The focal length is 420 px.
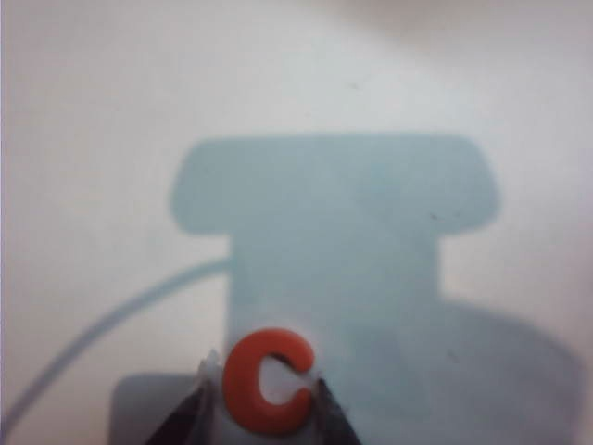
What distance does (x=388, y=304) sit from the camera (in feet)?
0.34

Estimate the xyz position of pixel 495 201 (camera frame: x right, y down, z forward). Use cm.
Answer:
(4.7, -0.5, 10.2)

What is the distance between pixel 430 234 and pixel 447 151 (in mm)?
21

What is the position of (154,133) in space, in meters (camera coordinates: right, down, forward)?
(-0.039, -0.023, 0.112)

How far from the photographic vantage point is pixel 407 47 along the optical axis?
0.11 metres

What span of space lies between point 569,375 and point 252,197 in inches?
3.38

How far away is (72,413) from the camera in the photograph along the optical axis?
0.11 m

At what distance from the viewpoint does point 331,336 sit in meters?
0.10

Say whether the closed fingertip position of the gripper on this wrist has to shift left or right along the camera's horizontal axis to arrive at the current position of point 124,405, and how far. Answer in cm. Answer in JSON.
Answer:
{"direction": "left", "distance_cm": 3.6}

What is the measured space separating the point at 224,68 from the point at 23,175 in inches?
2.43

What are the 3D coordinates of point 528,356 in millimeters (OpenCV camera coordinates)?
(53, 31, 98)

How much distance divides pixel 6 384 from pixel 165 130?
0.08 m

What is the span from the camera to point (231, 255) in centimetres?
10.7

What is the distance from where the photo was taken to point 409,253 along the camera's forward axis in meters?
0.10

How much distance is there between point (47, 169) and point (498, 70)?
119mm

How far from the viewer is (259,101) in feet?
0.36

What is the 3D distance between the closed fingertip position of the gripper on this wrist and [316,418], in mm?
15

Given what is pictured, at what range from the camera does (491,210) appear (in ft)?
0.33

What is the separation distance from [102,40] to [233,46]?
37 millimetres

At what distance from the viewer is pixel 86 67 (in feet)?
0.38

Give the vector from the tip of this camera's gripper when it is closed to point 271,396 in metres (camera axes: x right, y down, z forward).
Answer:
(0.002, 0.004, 0.004)
